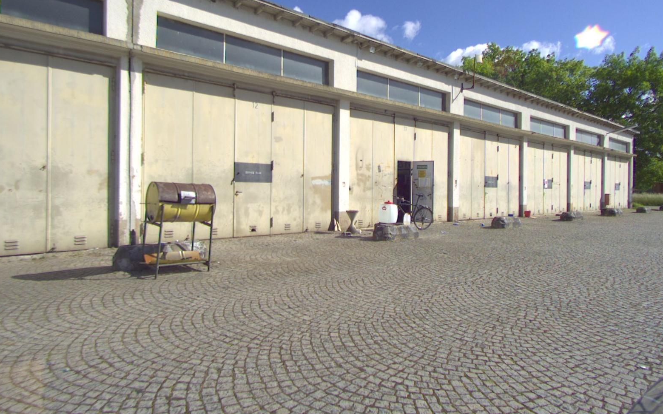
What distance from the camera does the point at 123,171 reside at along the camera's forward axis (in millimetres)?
8310

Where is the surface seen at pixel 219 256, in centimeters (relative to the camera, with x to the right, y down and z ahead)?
(-204, 88, 767)

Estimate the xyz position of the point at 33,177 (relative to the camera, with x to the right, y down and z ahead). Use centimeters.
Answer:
(-538, -51, 742)

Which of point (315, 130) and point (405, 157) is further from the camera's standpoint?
point (405, 157)

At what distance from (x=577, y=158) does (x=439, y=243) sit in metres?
19.1

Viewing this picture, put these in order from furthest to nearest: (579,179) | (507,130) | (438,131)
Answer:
(579,179), (507,130), (438,131)

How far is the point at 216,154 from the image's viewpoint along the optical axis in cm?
981

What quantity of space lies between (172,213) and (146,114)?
362cm

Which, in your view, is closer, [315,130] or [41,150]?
[41,150]

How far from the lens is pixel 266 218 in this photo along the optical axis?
10.8 meters

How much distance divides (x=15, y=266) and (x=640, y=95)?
151 feet

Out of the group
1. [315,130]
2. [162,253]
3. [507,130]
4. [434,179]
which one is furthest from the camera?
[507,130]

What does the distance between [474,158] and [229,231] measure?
37.4 feet

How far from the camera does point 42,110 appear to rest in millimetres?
7450

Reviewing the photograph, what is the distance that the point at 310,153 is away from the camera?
11678mm

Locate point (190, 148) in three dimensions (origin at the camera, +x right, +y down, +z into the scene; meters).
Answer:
(-3.19, -1.28, 9.38)

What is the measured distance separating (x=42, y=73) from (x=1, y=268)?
135 inches

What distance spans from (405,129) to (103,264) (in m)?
10.4

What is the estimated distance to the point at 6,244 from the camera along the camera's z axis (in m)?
7.21

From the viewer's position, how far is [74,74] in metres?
7.77

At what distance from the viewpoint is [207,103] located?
9.58 meters

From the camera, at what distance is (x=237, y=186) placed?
10.2 metres

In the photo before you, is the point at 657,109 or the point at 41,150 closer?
the point at 41,150
